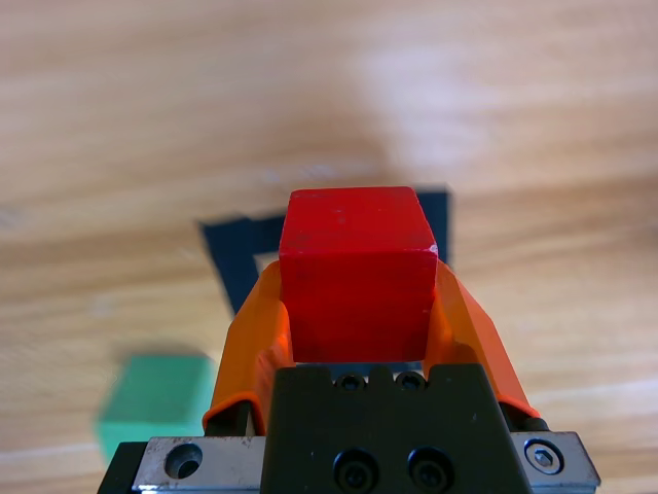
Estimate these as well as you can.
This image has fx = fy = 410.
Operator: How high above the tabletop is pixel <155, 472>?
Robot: Its height is 0.107m.
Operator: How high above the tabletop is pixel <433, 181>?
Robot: It's 0.000m up.
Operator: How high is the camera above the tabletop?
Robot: The camera is at 0.149m.
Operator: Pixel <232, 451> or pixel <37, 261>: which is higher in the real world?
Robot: Pixel <232, 451> is higher.
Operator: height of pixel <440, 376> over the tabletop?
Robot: It's 0.096m up.
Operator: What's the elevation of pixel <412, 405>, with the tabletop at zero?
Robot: Its height is 0.102m.
